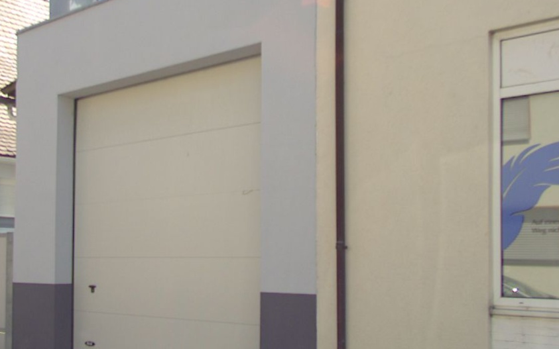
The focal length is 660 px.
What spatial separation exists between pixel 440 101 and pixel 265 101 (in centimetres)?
207

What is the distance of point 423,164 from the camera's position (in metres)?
6.09

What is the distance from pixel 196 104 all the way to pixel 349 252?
2867mm

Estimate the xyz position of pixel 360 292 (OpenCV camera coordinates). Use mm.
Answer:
(734, 1065, 6259)

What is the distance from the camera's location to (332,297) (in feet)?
21.0

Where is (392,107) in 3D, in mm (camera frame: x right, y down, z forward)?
(988, -572, 6285)

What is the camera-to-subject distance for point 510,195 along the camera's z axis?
18.9 feet

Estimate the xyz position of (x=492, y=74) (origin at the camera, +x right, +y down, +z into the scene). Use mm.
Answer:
(1701, -775, 5877)

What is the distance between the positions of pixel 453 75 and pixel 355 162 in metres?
1.10

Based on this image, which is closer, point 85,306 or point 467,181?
point 467,181

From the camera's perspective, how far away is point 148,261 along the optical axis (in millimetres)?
8107

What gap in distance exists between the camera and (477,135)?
19.3 ft

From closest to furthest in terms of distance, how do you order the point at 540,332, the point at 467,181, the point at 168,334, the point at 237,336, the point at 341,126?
the point at 540,332 → the point at 467,181 → the point at 341,126 → the point at 237,336 → the point at 168,334

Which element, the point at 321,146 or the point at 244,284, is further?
the point at 244,284

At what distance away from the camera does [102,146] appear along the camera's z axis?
8815 mm

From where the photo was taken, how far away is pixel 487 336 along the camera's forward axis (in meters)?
5.64

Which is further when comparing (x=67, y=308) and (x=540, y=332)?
(x=67, y=308)

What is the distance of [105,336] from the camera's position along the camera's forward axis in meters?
8.43

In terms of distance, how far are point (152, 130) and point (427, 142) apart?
11.9 feet

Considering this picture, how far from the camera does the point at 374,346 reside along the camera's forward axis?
20.0ft

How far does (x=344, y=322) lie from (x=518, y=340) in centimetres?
149

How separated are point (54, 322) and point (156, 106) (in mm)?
3134

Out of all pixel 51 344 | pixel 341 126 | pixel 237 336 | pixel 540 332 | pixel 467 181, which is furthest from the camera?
pixel 51 344
